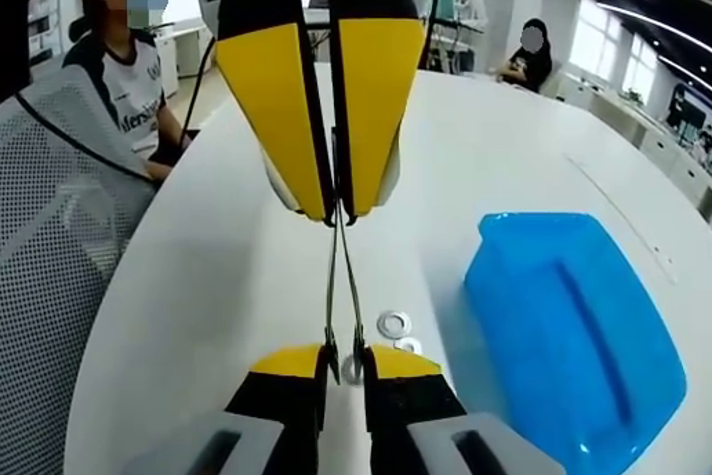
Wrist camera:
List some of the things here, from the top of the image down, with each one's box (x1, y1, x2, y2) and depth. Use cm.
1. metal washer: [377, 311, 413, 340]; 16.0 cm
2. metal washer: [393, 337, 422, 355]; 15.2 cm
3. metal washer: [341, 353, 363, 387]; 13.8 cm

